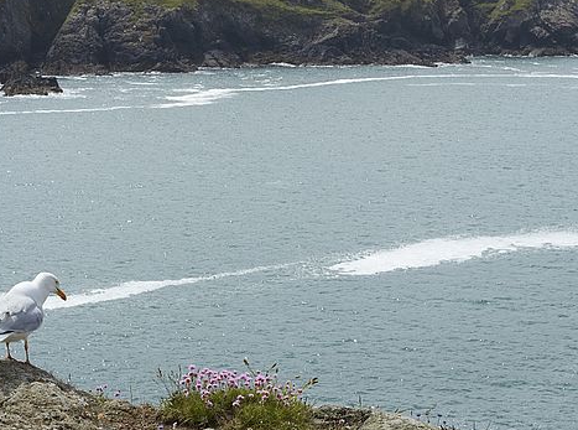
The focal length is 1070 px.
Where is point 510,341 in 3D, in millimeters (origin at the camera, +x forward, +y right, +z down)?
(38918, 8118, 4627)

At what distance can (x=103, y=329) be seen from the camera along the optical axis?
133 ft

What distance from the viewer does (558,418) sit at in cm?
3180

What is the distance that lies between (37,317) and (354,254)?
35293 mm

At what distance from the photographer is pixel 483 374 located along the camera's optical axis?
35.5 metres

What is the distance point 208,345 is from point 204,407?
2170 centimetres

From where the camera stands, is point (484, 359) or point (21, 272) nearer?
point (484, 359)

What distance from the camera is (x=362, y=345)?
38.7 m

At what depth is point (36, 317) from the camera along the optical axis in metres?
17.8

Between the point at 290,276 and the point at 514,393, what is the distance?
16147 millimetres

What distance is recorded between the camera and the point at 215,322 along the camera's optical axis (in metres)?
41.2

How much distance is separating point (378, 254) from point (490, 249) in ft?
18.9

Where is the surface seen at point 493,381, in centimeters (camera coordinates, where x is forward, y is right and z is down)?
(3492, 671, 545)

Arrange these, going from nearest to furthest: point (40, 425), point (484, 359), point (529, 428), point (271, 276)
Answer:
1. point (40, 425)
2. point (529, 428)
3. point (484, 359)
4. point (271, 276)

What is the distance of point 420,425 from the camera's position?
668 inches

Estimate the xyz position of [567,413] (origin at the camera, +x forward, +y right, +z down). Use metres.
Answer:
(32.20, 8.45, 6.01)

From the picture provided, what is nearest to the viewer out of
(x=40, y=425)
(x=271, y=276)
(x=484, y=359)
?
(x=40, y=425)

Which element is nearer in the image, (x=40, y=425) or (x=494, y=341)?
(x=40, y=425)

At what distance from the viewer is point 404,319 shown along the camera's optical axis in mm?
41713

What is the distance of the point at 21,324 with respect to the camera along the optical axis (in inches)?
690

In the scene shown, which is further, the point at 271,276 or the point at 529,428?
the point at 271,276

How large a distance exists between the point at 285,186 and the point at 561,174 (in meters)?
20.5

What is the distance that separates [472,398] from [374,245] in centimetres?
2138
